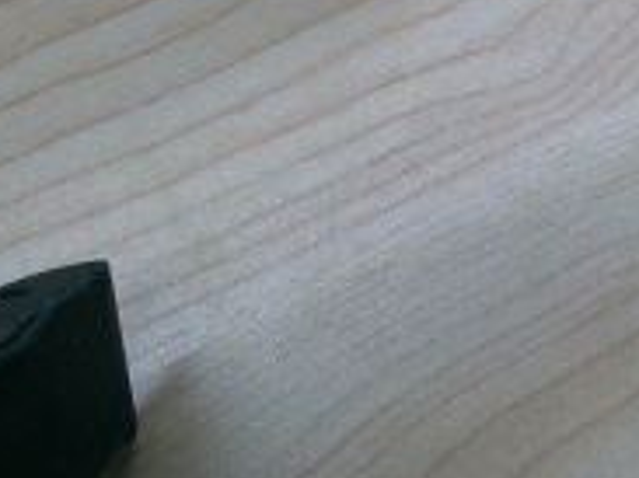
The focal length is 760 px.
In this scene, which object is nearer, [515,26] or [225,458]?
[225,458]

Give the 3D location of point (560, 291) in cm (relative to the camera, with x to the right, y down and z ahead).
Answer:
(3.4, 0.7, 10.4)

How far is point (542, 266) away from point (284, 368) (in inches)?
1.55

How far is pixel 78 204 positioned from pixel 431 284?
0.179ft

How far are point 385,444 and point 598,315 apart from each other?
0.035m

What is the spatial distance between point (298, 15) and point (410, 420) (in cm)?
7.2

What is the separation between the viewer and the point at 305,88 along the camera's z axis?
0.414ft

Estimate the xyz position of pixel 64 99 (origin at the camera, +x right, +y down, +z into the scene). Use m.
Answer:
(-0.040, -0.022, 0.131)

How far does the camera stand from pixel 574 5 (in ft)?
0.419

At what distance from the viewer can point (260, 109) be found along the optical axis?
0.411 feet

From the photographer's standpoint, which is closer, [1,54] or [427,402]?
[427,402]

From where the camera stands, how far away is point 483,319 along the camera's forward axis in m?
0.104

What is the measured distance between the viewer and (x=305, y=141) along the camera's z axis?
0.122 metres

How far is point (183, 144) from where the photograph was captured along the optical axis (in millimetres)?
124

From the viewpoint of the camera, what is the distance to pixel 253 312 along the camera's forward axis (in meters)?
0.110

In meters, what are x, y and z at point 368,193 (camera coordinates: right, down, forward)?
(0.008, -0.007, 0.116)

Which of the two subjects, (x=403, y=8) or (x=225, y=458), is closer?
(x=225, y=458)

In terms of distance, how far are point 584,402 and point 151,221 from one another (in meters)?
0.068

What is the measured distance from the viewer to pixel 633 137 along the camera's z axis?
0.114m

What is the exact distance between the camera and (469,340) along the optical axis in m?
0.103

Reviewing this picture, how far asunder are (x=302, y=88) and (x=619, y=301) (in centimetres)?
6.0
